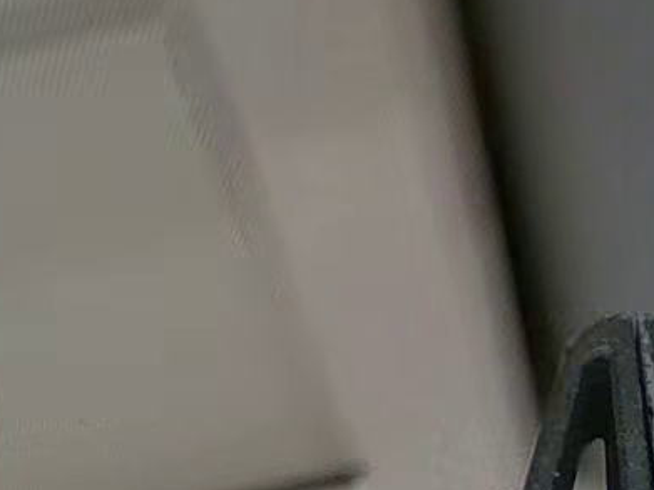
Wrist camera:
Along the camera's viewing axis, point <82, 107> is 32cm out.
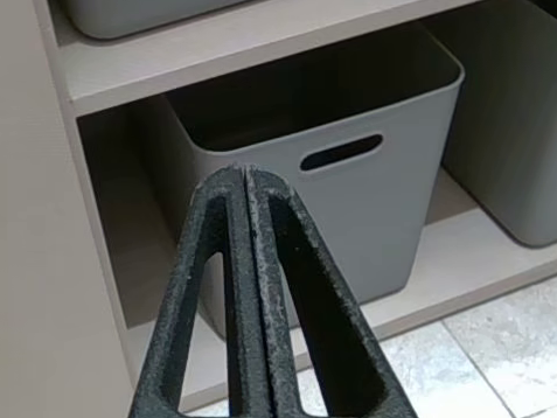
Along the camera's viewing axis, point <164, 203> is 91cm out.
